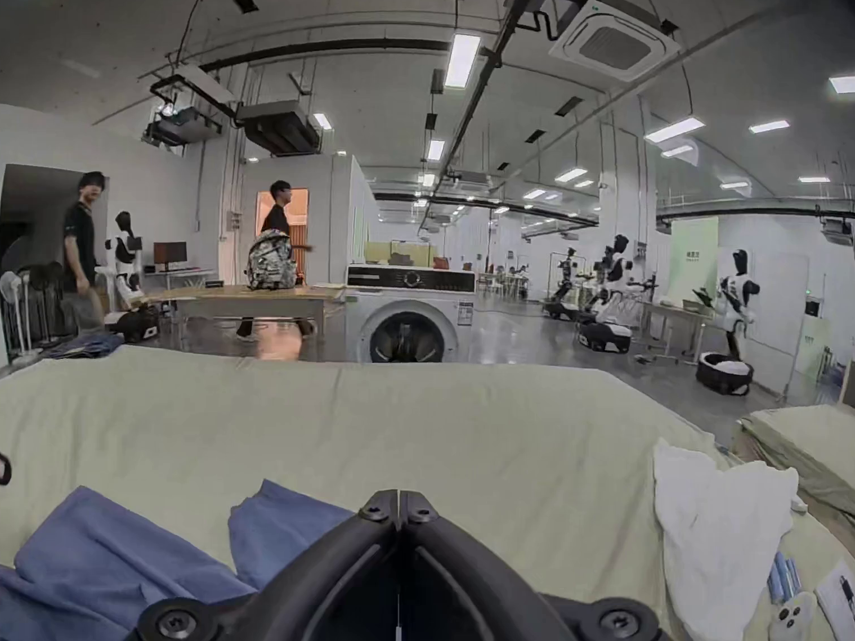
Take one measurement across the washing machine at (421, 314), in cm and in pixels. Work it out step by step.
Physical size ≈ 58.3 cm
Edges: (345, 312), (472, 316)
Apparent size = √((472 − 345)² + (316 − 312)²) = 127 px
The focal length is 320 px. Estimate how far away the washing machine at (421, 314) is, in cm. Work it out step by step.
Distance from the camera = focal length × physical size ÷ apparent size = 320 × 58.3 ÷ 127 = 146.9 cm
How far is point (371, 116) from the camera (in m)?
6.96
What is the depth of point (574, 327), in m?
5.47
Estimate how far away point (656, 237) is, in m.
4.86
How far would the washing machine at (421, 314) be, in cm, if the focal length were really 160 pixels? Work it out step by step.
Distance from the camera = focal length × physical size ÷ apparent size = 160 × 58.3 ÷ 127 = 73.4 cm
